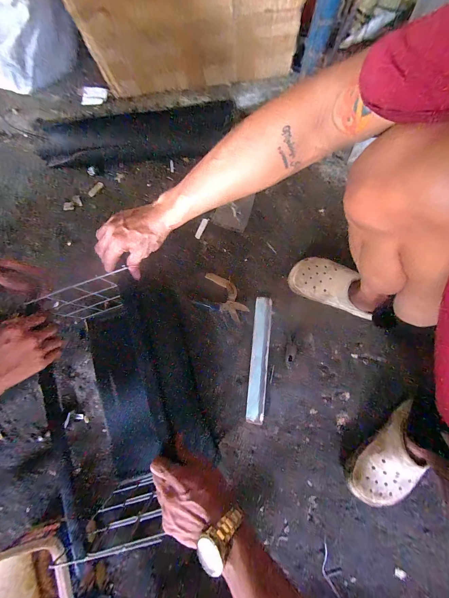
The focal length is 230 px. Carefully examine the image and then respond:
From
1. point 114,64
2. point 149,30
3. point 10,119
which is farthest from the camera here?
point 10,119

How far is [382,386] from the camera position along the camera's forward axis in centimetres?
51.7

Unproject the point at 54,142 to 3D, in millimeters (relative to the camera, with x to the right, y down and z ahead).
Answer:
(-495, -454, 674)

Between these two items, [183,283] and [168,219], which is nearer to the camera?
[168,219]

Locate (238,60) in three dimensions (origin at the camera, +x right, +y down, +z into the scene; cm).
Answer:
(3.5, -58.6, 57.0)

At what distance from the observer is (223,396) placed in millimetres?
581

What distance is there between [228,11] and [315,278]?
0.589 m

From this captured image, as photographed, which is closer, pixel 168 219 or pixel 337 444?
pixel 168 219

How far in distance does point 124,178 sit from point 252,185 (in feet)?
1.793

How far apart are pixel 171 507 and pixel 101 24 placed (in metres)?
0.892

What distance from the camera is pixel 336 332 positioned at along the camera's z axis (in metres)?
0.579

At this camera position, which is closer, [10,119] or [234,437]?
[234,437]

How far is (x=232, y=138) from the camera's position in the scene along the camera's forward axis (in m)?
0.282

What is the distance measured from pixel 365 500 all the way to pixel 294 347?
1.049 feet

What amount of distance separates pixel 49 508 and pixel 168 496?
27.3 cm

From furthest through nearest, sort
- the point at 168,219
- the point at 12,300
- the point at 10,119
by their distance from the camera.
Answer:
1. the point at 10,119
2. the point at 12,300
3. the point at 168,219

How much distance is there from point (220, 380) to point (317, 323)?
28.8 centimetres

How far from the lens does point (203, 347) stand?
0.616m

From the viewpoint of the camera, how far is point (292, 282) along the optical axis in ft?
1.881

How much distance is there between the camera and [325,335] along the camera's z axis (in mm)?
583

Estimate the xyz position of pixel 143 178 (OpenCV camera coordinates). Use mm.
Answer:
(-243, -362, 696)

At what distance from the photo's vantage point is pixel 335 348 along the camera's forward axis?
22.49 inches

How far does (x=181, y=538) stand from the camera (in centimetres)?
30.9
